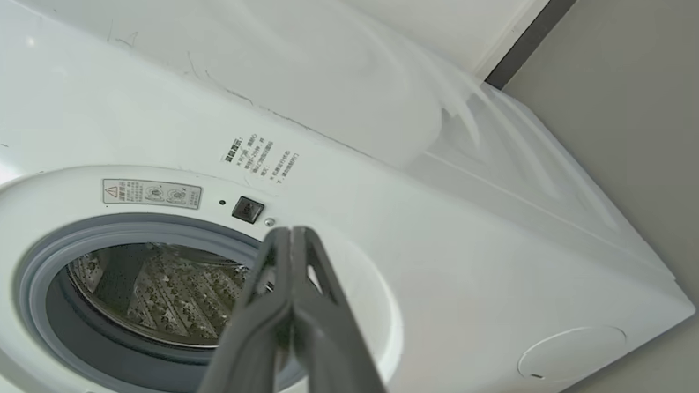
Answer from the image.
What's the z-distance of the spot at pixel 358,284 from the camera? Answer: 43.0 centimetres
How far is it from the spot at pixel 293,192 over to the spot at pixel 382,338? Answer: 24.0 centimetres
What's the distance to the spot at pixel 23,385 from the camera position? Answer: 49.0 centimetres
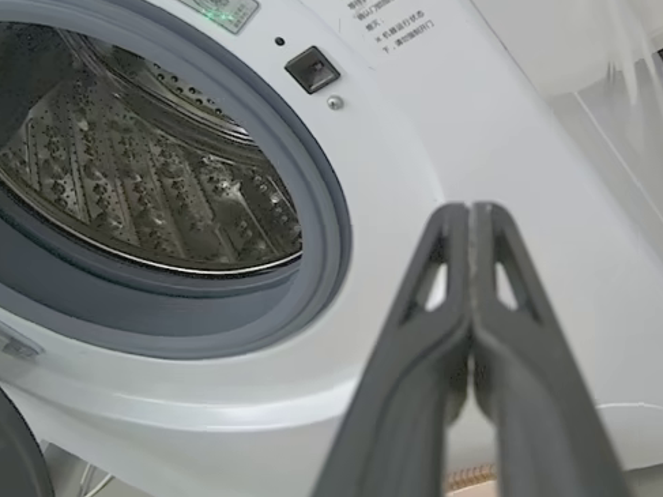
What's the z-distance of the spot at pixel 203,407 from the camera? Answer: 66.0 centimetres
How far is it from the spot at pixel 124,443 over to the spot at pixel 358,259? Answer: 36.5 centimetres
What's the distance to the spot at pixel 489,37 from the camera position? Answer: 30.5 centimetres
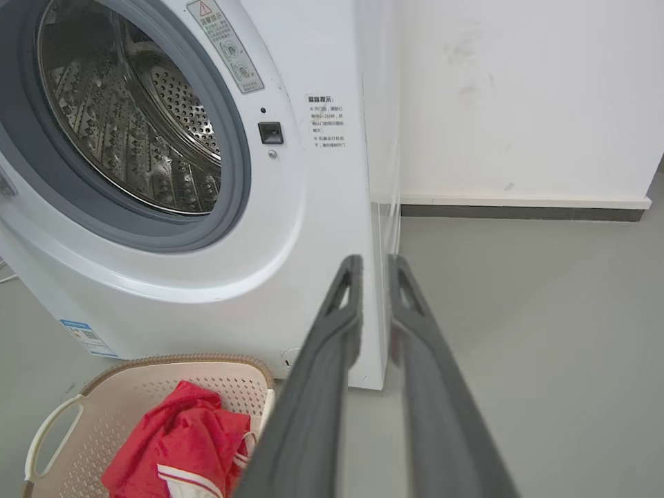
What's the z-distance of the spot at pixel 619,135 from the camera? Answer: 76.1 centimetres
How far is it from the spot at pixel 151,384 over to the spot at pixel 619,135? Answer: 114.9 centimetres
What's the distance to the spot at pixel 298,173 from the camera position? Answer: 37.0 centimetres
